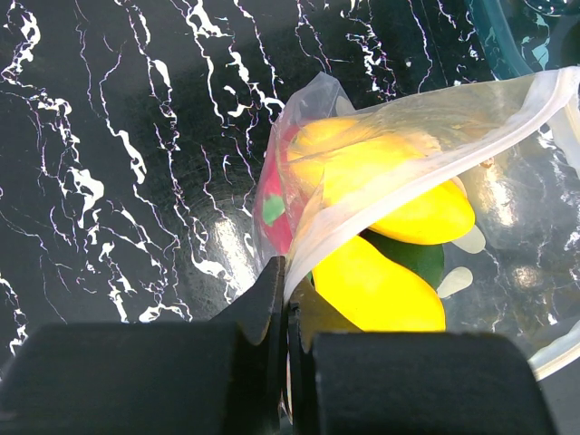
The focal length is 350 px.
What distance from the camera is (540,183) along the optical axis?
33.6 cm

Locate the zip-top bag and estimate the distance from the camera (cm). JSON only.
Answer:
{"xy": [317, 101], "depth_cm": 32.4}

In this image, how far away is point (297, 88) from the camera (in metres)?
0.327

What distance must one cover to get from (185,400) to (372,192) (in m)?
0.080

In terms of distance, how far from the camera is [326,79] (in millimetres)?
325

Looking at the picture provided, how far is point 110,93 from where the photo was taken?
0.328 m

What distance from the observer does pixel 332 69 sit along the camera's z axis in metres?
0.325

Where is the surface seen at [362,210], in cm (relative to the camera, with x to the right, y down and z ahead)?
(1.9, -0.3, 9.6)

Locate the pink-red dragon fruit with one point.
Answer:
(273, 204)

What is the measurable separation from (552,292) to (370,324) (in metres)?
0.276

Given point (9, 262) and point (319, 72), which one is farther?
point (9, 262)

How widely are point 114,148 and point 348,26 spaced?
24.6 centimetres

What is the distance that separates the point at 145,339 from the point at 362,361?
21mm

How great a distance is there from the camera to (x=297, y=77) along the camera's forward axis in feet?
1.068

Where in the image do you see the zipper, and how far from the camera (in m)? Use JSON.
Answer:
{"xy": [455, 166], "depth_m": 0.100}

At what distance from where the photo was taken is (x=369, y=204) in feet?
0.317

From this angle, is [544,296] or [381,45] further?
[544,296]

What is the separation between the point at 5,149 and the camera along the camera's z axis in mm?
334

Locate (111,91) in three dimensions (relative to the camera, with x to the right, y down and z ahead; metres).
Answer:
(-0.168, -0.121, 0.327)
